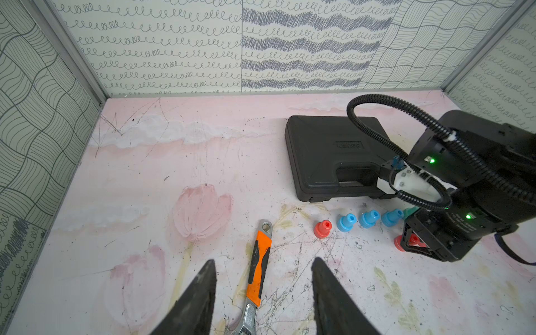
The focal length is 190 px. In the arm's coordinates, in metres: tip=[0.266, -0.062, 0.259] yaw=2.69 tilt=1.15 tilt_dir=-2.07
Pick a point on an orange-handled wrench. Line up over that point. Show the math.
Orange-handled wrench: pixel (259, 269)
Where the gripper would land: (250, 305)
Offset right in the picture ≈ 0.012 m
Offset up in the picture ≈ 0.044 m
Picture right, in the arm's axes = (cos(yaw), sin(yaw)) = (cos(2.69), sin(2.69)) = (-0.900, 0.436)
Picture up, in the arm's axes = (-sin(yaw), cos(yaw)) = (-0.436, -0.900)
Move = offset right * picture right + offset up * picture up = 0.012 * (-0.900, 0.436) + 0.044 * (-0.436, -0.900) = (-0.030, -0.034) m
Goal = tip + move = (0.266, -0.062) + (-0.030, -0.034) = (0.236, -0.096) m
Distance to move = sqrt((-0.030)^2 + (-0.034)^2) = 0.045 m
Lined up before moving (within 0.02 m)? 0.045 >= 0.02, so no
